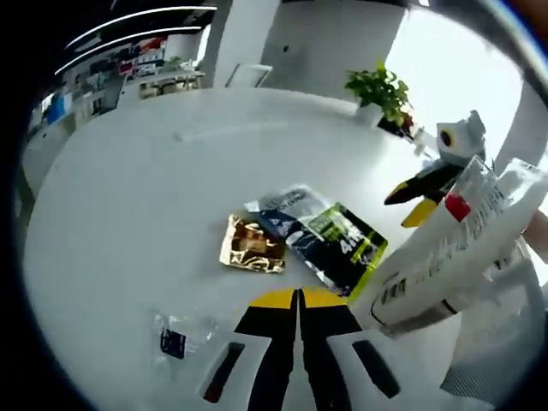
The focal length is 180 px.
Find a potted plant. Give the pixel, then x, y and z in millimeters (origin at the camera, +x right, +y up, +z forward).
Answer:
(382, 87), at (440, 594, 647)

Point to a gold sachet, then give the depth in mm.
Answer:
(253,243), 177 mm

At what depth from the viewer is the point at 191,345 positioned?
0.095 metres

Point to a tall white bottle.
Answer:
(444, 258)

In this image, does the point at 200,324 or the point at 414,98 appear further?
the point at 414,98

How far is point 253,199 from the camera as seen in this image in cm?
22.6

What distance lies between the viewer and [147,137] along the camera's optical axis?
27.3 centimetres

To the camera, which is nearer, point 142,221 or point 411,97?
point 142,221

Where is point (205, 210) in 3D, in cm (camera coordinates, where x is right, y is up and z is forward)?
(-9.9, 0.0, 19.4)

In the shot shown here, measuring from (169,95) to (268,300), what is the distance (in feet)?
2.842

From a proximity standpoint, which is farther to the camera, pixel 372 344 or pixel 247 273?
pixel 247 273

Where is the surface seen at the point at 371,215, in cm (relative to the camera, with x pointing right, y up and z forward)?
(12.5, -0.8, 26.5)

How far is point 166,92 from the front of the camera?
235.8 centimetres

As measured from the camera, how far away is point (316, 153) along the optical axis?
1.196 ft

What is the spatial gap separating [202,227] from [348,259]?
163 mm

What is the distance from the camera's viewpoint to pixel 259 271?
16.1 centimetres

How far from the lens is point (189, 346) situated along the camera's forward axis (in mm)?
94

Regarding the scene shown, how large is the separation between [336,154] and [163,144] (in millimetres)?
369

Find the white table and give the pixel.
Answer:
[128, 171]

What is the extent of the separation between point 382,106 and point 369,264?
80.3cm

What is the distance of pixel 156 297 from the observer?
11.1 cm

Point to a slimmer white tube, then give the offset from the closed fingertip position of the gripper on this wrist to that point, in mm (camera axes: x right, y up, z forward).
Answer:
[429, 312], offset (106, -27, -34)
